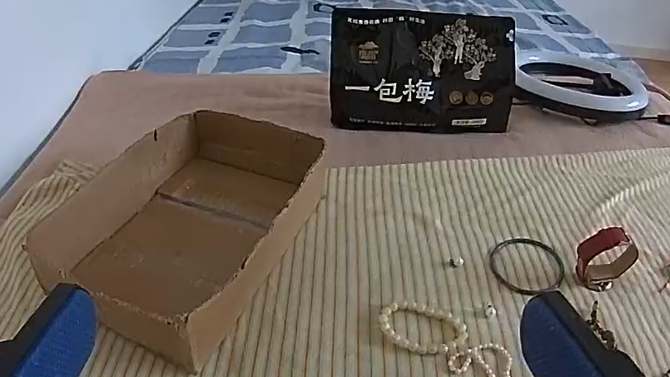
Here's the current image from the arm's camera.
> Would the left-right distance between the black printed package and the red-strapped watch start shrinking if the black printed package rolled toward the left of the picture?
no
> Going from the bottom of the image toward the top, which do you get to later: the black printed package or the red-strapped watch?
the black printed package
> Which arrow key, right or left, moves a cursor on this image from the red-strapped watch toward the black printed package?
left
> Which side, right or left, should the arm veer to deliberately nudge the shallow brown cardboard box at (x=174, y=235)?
left
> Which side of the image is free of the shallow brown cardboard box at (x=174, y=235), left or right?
right
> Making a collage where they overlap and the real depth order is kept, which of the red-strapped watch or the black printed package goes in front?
the red-strapped watch
